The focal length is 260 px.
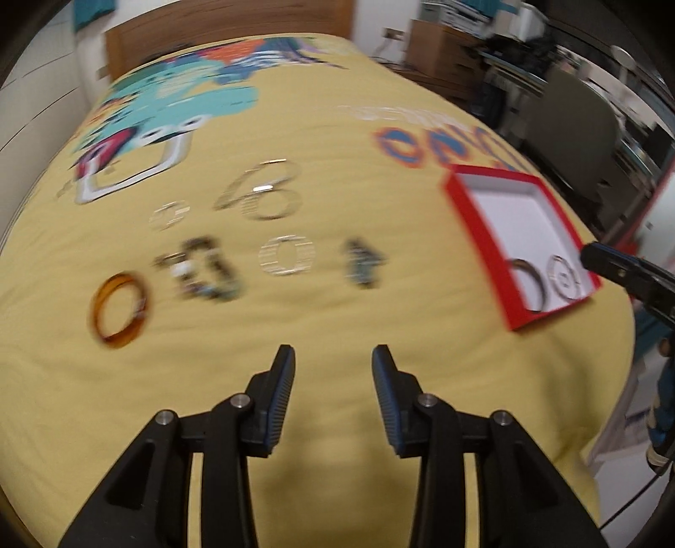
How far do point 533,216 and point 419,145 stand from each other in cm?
21.8

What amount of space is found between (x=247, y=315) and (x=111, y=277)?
0.168 meters

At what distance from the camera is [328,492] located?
5.36 inches

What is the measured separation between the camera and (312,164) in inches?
11.81

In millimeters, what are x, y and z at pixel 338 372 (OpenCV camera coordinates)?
(3, 64, 182)

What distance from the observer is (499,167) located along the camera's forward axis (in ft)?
1.183

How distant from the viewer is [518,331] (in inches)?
8.23

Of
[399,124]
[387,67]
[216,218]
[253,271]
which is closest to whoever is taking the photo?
[253,271]

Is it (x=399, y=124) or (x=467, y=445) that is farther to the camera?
(x=399, y=124)

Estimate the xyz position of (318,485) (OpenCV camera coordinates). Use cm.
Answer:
(-1.1, 13.9, 13.9)

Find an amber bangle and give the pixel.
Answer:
(118, 310)

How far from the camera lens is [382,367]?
9.9 centimetres

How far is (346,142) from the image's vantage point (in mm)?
339

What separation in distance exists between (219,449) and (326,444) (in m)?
0.124

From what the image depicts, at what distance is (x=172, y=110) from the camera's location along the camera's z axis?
427mm

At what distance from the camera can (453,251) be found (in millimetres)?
251

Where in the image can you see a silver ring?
(287, 255)

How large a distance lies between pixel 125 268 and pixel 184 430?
0.765ft

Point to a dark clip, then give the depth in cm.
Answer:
[361, 261], 23.2 cm

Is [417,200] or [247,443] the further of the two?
[417,200]
